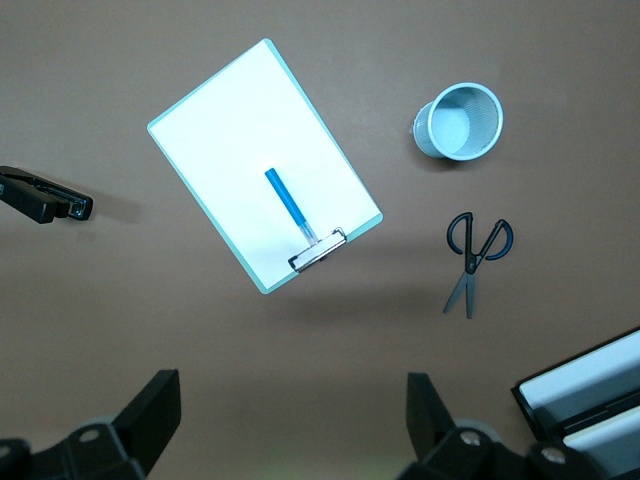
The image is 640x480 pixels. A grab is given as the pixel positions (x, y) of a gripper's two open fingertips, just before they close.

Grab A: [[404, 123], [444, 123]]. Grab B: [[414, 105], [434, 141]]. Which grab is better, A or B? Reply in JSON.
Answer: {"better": "A", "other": "finger_hits_object"}

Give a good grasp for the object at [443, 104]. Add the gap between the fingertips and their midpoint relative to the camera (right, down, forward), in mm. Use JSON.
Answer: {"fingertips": [[424, 88], [444, 117]], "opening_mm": 44, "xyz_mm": [139, -173, 480]}

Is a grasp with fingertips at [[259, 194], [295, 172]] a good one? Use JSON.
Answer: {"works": true}

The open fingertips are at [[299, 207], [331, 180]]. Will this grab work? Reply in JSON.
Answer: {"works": false, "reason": "finger_hits_object"}

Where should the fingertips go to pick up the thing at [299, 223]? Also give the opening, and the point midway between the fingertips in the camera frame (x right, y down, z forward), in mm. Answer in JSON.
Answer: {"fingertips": [[277, 208], [300, 194]], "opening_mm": 40, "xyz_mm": [-50, -59, 576]}

